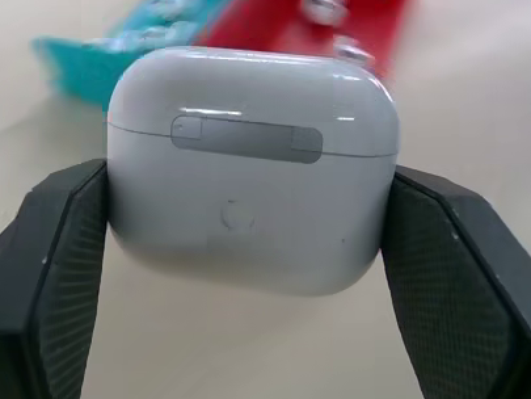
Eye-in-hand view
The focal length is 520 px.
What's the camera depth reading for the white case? The white case is at a depth of 8.9 centimetres.
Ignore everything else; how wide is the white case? The real-world width of the white case is close to 5.0 centimetres.
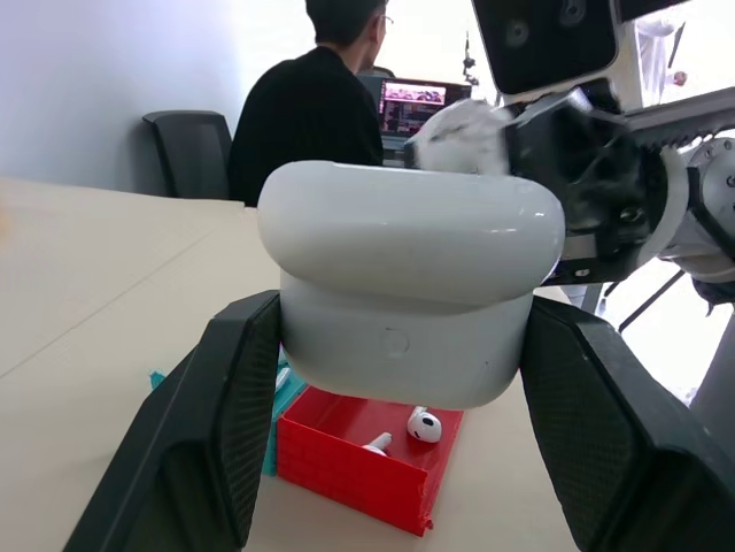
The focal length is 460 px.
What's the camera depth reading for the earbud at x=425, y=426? The earbud at x=425, y=426 is at a depth of 27.3 centimetres.
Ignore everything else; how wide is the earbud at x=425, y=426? The real-world width of the earbud at x=425, y=426 is close to 2.1 centimetres.
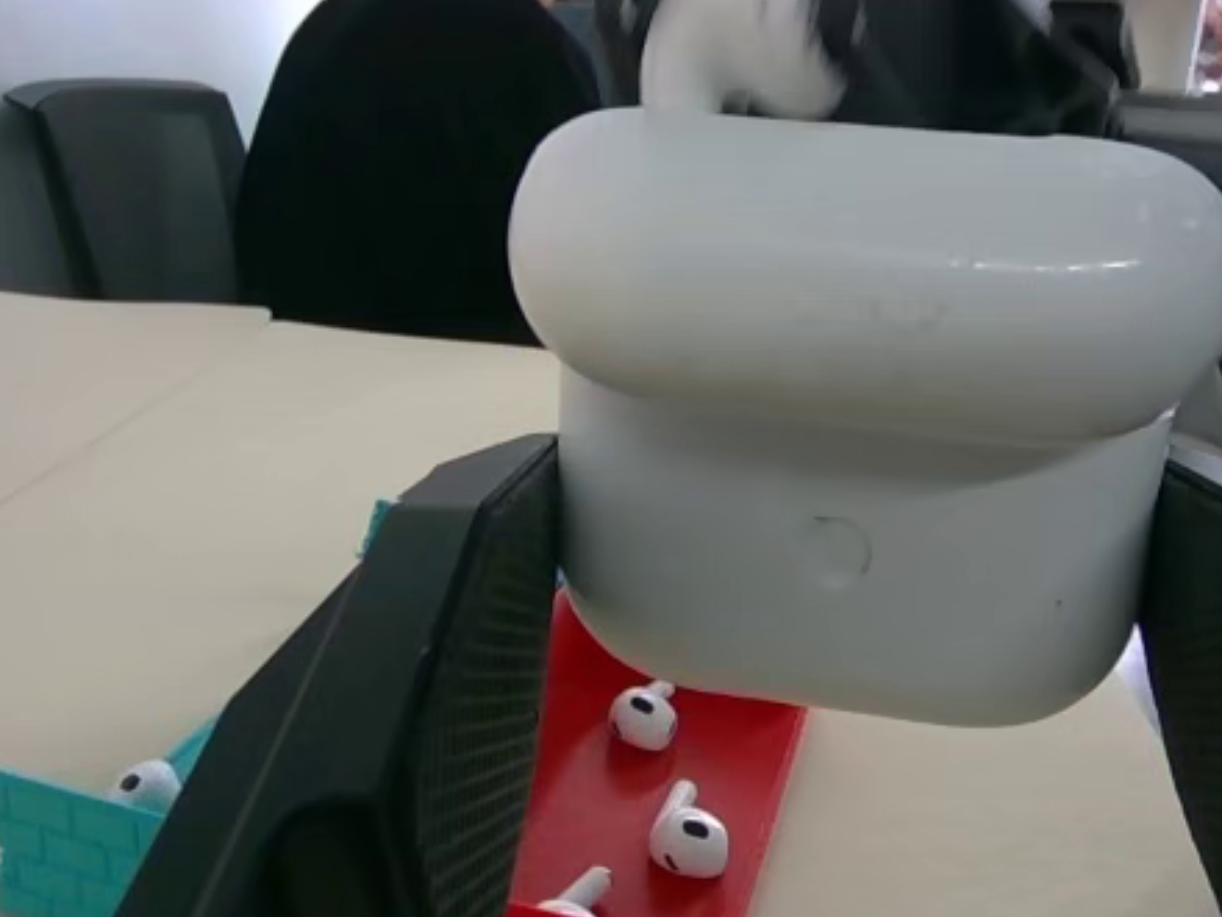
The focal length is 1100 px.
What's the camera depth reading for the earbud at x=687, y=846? The earbud at x=687, y=846 is at a depth of 27.5 centimetres.
